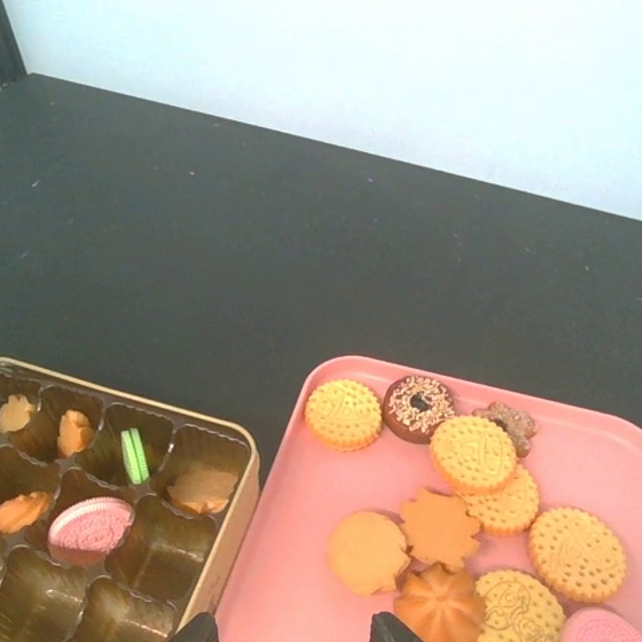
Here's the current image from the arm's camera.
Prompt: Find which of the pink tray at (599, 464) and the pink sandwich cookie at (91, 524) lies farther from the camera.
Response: pink tray

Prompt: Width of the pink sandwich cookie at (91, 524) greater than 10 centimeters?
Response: No.

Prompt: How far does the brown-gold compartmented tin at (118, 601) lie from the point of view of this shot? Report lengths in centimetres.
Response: 27.7

